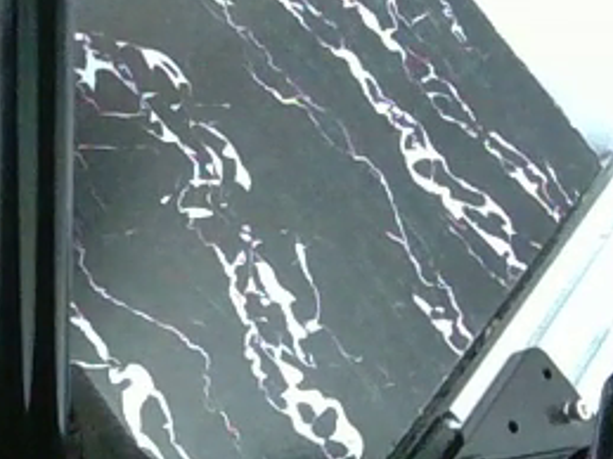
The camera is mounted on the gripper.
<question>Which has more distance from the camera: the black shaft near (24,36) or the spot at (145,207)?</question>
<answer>The spot at (145,207) is farther.</answer>
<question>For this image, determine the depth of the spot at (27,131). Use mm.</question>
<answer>The camera is 100 millimetres from the spot at (27,131).</answer>
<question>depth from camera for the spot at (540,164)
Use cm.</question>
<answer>Depth: 60.5 centimetres.</answer>
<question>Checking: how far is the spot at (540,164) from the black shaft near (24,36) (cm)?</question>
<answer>~52.9 centimetres</answer>
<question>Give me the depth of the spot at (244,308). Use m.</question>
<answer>It's roughly 0.442 metres from the lens.</answer>
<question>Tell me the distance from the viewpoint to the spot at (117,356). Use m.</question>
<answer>Maybe 0.395 metres.</answer>
